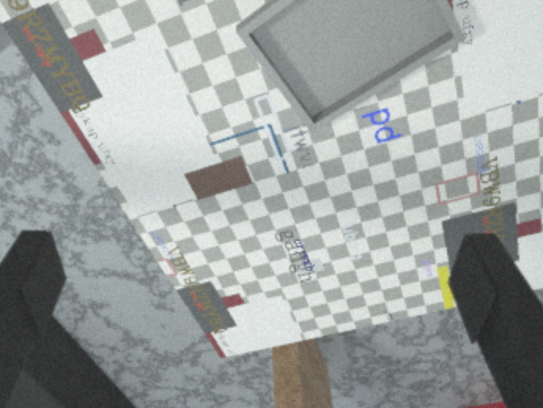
Could you estimate how far the tray seen at x=353, y=22 is from the camera?
A: 1671 mm
B: 336 mm
C: 573 mm
D: 979 mm
B
How distant is point x=323, y=377 from the tray seen at x=353, y=22?
A: 3600 mm
B: 1707 mm
C: 809 mm
B
What's the distance to point x=523, y=194 from the camera position?
A: 430 mm
B: 113 mm
C: 221 mm
D: 836 mm
A
What depth would a depth sensor at the camera report for point x=36, y=170?
A: 2294 mm
B: 887 mm
C: 1427 mm
C
Can you tell me whether point x=147, y=63 or point x=114, y=334 is closer to the camera?
A: point x=114, y=334
B: point x=147, y=63
B
